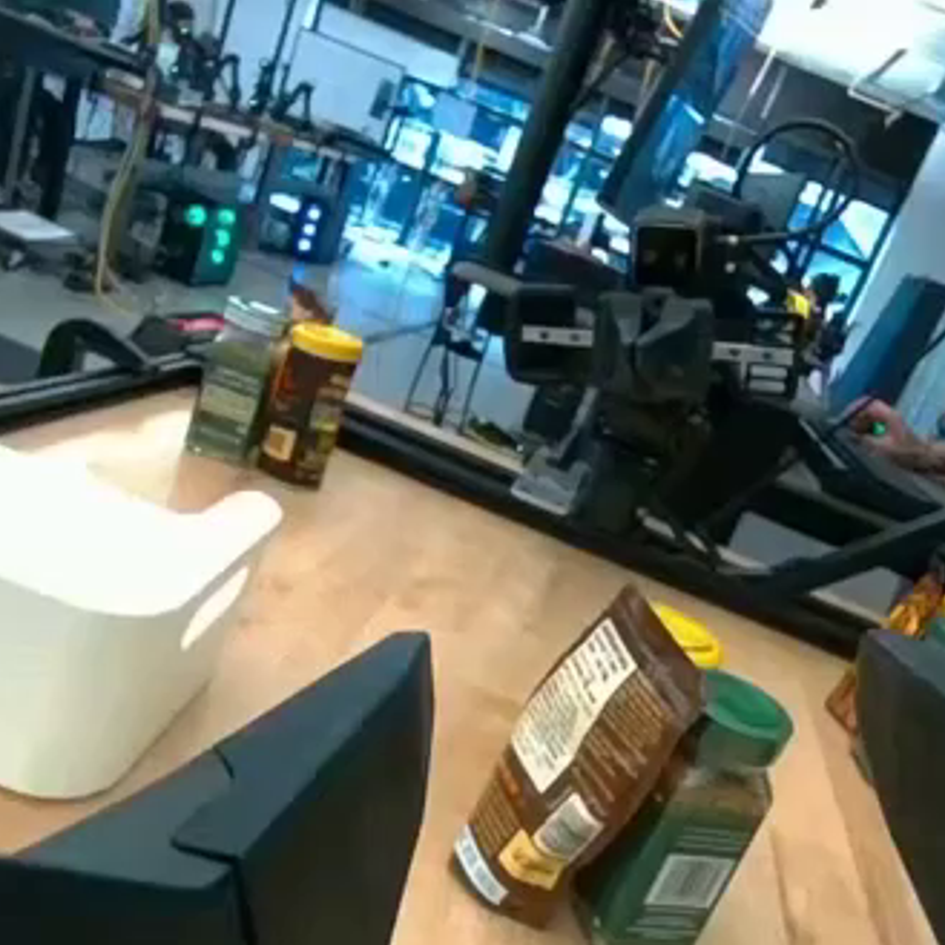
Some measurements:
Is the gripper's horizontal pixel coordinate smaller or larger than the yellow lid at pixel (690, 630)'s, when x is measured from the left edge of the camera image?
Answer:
smaller
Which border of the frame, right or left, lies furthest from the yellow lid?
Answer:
left
